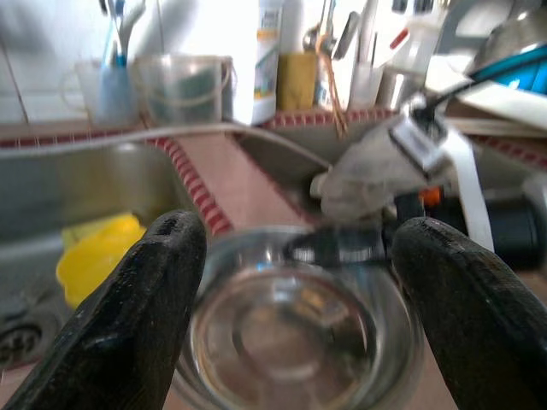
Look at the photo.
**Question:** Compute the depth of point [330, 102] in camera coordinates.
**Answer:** 24.4 in

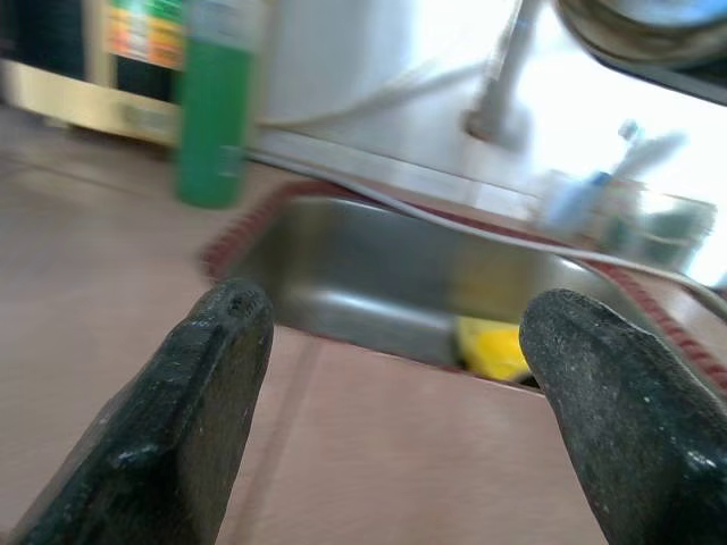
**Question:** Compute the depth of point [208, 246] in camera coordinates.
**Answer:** 13.4 in

